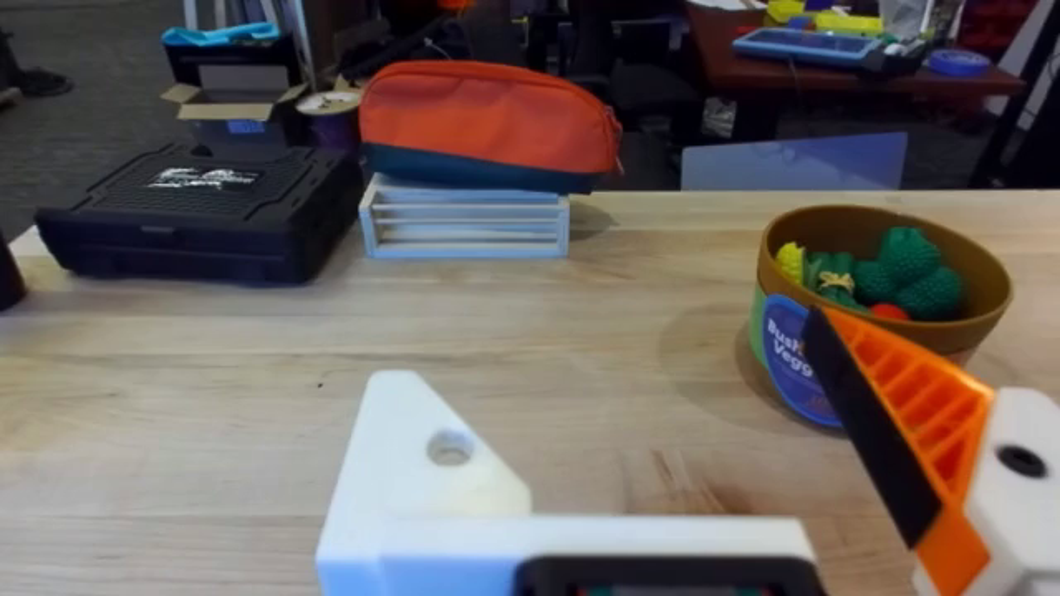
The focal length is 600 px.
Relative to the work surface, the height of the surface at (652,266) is 0.0 cm.
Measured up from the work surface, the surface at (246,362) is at 0.0 cm.
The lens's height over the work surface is 29.3 cm.
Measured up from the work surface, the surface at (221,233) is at 5.1 cm.
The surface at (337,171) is 5.6 cm above the work surface.
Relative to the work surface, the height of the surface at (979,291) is 8.1 cm.
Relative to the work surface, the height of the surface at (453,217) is 3.5 cm.
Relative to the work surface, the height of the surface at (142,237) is 4.2 cm.
